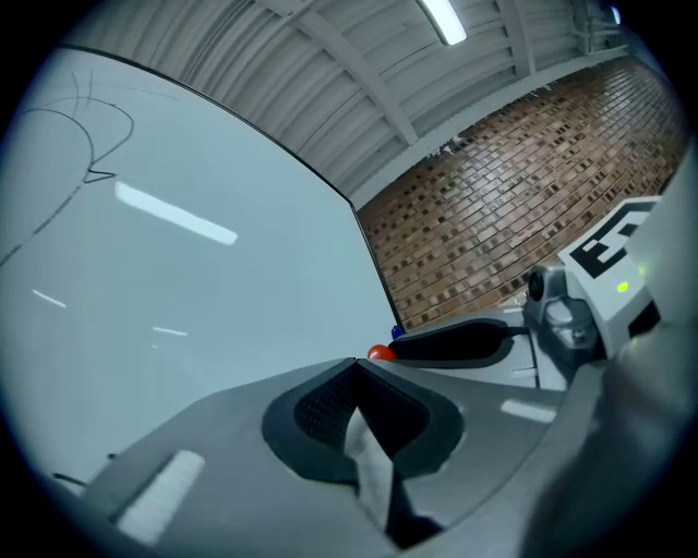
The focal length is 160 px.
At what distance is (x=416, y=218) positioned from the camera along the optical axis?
1.018 meters

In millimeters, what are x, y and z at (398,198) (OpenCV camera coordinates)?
(357, -589, 1131)

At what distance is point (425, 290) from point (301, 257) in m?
0.885

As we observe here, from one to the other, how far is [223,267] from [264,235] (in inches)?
2.14

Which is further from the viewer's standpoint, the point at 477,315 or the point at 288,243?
the point at 288,243

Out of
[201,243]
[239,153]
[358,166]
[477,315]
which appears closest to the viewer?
[201,243]

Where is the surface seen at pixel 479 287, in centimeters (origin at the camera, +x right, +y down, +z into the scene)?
(66.0, 4.8, 72.0)

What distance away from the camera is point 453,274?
0.818 metres

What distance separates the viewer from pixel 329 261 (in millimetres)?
209

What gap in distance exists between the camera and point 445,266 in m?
0.852

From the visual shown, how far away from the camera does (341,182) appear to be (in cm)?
154.4

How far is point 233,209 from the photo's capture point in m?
0.120

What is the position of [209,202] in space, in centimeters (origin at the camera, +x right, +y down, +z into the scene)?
(-11.3, -6.1, 10.2)

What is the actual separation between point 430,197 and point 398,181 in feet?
1.077

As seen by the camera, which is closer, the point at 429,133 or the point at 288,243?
the point at 288,243

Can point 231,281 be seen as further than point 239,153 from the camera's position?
No

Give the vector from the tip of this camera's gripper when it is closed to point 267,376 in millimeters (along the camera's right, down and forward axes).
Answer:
(-58, 6, -26)

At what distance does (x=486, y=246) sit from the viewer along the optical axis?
721 millimetres

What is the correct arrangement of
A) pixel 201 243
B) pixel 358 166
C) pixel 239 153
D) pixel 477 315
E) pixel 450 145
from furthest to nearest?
1. pixel 358 166
2. pixel 450 145
3. pixel 239 153
4. pixel 477 315
5. pixel 201 243

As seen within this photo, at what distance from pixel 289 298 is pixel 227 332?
0.185ft

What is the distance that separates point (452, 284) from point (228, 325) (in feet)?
3.150

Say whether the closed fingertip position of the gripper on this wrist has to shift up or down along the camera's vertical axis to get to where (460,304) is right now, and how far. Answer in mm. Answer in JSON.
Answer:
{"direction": "down", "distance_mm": 87}

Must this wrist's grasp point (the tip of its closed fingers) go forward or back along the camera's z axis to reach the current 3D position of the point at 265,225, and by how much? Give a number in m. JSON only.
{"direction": "forward", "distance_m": 0.035}

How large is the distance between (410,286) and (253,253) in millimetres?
957

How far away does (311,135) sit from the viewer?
108.2 cm

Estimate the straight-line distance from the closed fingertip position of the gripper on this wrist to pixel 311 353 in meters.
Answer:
0.039

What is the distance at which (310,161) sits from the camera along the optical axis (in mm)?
1280
